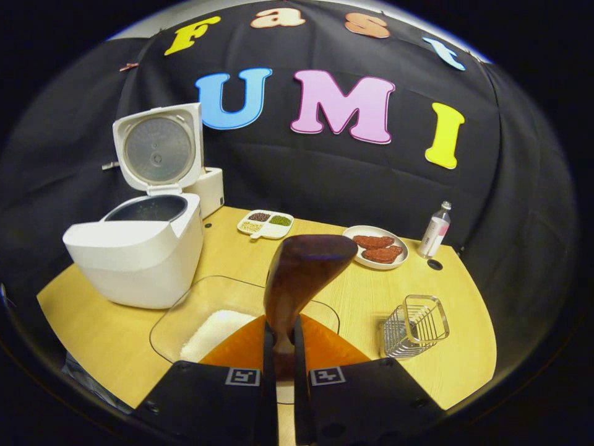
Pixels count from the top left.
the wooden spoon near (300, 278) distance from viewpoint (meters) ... 0.08
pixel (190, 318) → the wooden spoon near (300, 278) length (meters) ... 0.28
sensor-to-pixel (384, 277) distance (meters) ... 0.42
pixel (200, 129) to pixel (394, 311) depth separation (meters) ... 0.10
